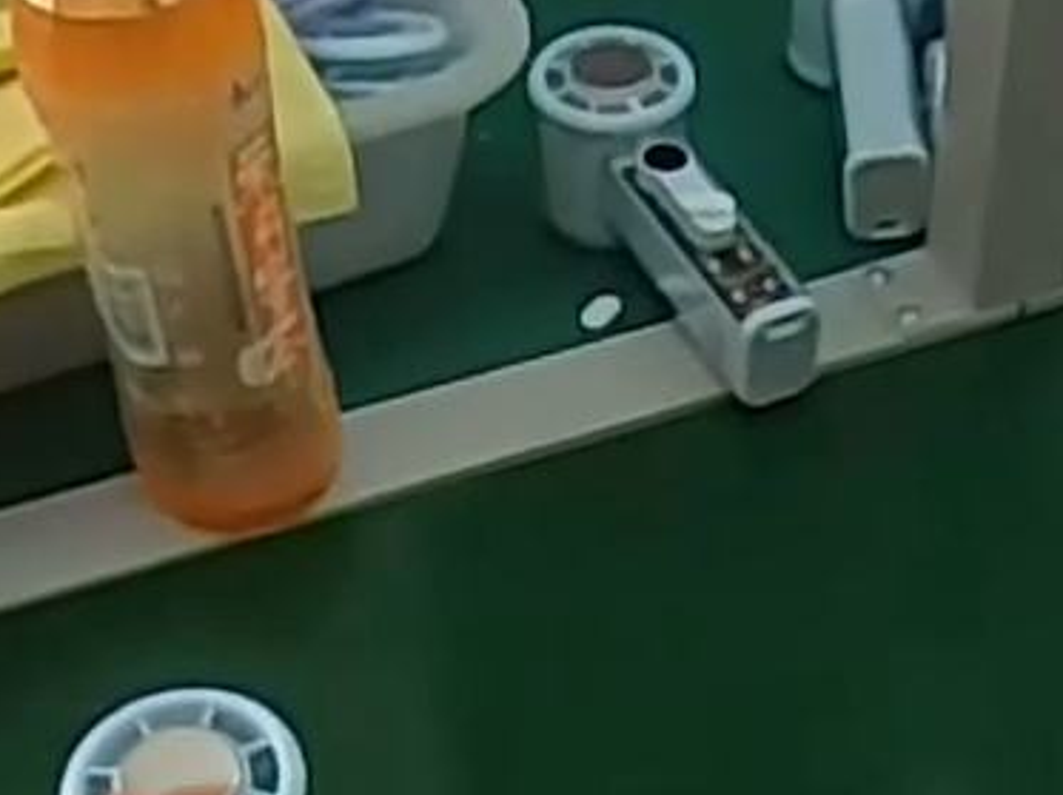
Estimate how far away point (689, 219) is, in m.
0.634
